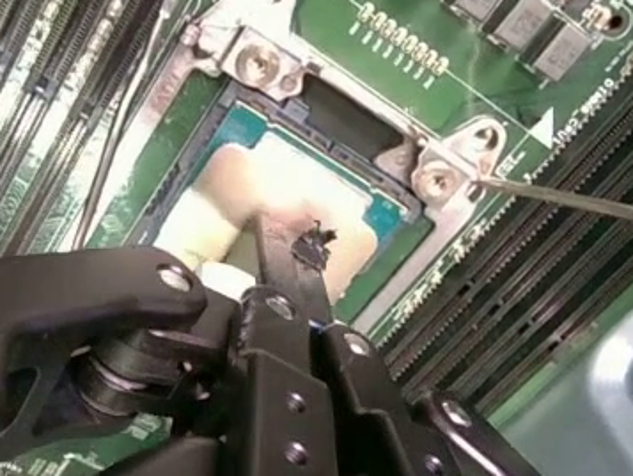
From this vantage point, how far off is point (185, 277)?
11.2cm
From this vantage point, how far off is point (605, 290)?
17.8cm
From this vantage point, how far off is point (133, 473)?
7.2cm
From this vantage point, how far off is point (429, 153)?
15.4cm
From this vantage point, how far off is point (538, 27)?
14.4cm
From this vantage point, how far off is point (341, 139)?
15.5cm
